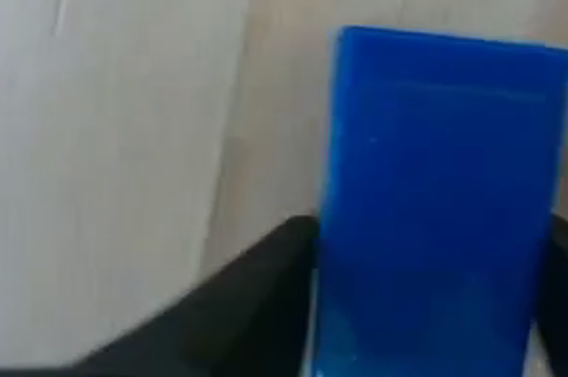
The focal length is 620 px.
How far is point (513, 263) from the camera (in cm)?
9.3
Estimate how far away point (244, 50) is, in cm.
9.7
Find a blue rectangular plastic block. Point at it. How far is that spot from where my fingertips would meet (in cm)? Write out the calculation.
Where the fingertips would meet: at (424, 237), depth ~ 11.0 cm
Blue rectangular plastic block: at (448, 103), depth ~ 9.0 cm
Ahead = object depth - fingertip depth = 9.0 - 11.0 = -2.0 cm
Right of the fingertips ~ 0.2 cm
Down from the fingertips ~ -2.3 cm
Total distance = sqrt(ahead**2 + right**2 + down**2) = sqrt((-2.0)**2 + 0.2**2 + (-2.3)**2) = 3.1 cm
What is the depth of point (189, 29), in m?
0.10
